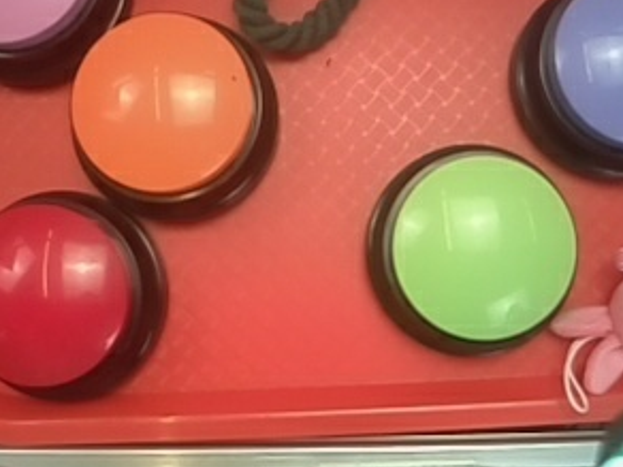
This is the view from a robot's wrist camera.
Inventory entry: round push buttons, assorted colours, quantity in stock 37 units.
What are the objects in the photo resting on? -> They are resting on a red tray with a textured surface.
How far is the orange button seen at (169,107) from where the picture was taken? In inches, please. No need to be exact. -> About 11 inches.
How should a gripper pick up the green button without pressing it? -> Grip its dark base from the sides.
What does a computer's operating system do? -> It manages the computer's hardware and lets other programs run on it.
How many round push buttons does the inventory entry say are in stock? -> The entry says 37 units are in stock.
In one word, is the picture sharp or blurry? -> Blurry
